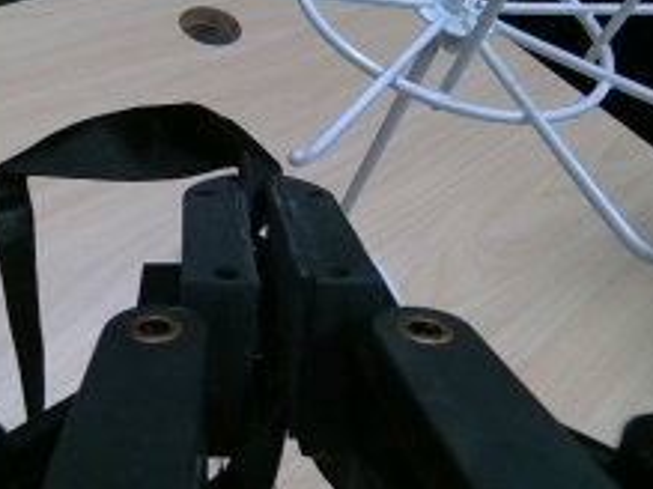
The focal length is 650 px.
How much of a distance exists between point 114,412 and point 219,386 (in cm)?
2.6

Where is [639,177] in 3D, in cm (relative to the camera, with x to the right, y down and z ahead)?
(23.5, -5.2, 54.4)

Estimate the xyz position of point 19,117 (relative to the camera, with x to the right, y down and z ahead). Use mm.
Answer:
(-194, -80, 382)

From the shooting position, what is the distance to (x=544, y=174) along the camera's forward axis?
513 mm

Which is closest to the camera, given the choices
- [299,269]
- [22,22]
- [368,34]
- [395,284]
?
[299,269]

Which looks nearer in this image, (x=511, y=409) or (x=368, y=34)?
(x=511, y=409)

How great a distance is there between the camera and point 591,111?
57.8 cm

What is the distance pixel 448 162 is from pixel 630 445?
429mm

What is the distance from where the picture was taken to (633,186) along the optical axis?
53.5cm

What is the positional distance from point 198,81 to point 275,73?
6.3 cm

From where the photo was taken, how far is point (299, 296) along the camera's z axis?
0.09 m

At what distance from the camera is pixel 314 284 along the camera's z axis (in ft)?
0.27

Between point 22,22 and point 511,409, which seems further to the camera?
point 22,22

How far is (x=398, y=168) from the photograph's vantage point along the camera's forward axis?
46.5 centimetres

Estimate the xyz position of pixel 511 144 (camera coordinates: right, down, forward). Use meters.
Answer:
(0.136, -0.076, 0.521)

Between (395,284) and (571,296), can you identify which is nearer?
(395,284)

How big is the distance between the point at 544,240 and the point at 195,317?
0.42 metres

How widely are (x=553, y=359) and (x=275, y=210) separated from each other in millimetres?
345

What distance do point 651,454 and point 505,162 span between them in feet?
1.50

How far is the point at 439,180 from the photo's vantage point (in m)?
0.47

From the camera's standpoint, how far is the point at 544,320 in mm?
427

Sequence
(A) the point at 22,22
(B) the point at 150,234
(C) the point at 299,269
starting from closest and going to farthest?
(C) the point at 299,269
(B) the point at 150,234
(A) the point at 22,22

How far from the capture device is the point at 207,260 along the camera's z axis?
87 millimetres
